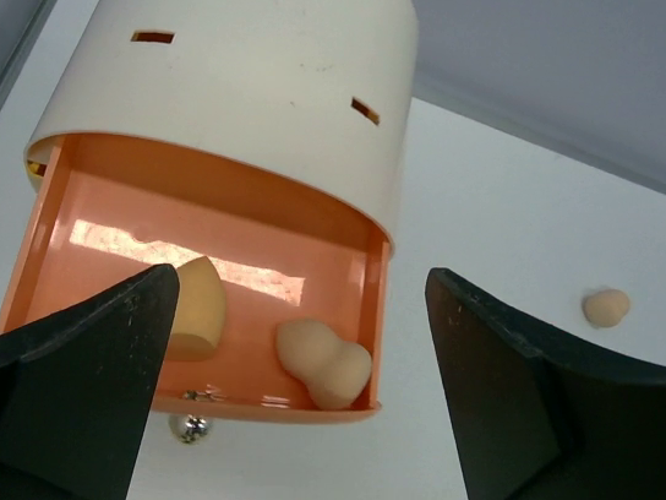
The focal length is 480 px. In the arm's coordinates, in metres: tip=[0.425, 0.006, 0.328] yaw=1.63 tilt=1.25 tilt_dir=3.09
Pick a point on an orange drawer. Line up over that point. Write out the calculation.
Orange drawer: pixel (214, 226)
Spot straight below the gripper: (236, 326)
Error right in the image: about -0.017 m
Error up in the image: about 0.057 m
Image right, in the arm's axes = (cos(yaw), sin(yaw)) = (cos(1.63), sin(1.63)) = (-0.059, 0.998)
Image up, in the arm's axes = (-sin(yaw), cos(yaw)) = (-0.998, -0.059)
Move = error right * image right + error up * image up = -0.017 * (-0.059, 0.998) + 0.057 * (-0.998, -0.059) = (-0.056, -0.020) m
Target = tip + move = (0.425, 0.006) + (-0.056, -0.020) = (0.369, -0.014) m
Distance to move = sqrt((-0.056)^2 + (-0.020)^2) = 0.059 m
Lined up to begin with (within 0.02 m)? 0.059 >= 0.02, so no
